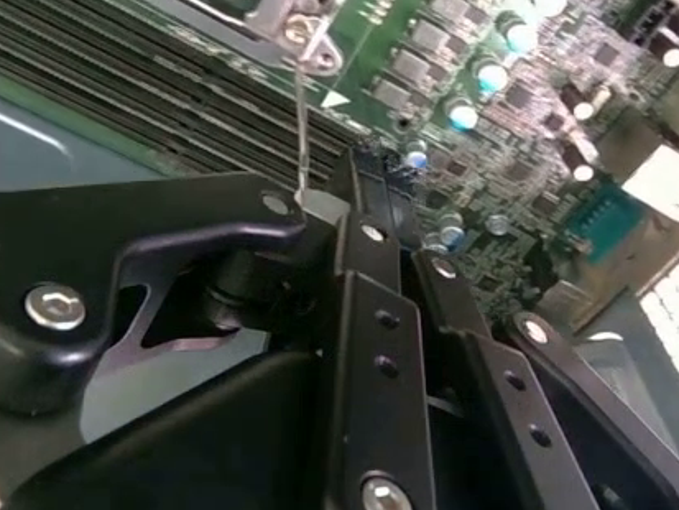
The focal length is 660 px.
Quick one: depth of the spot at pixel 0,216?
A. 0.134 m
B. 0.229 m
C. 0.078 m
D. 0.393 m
C
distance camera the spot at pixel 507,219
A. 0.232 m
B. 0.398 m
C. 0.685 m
A
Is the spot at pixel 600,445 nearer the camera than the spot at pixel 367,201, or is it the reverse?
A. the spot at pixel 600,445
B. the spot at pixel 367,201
A
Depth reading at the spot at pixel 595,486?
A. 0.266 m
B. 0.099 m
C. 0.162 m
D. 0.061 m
B
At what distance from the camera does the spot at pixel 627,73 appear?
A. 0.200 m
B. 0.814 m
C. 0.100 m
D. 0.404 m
A
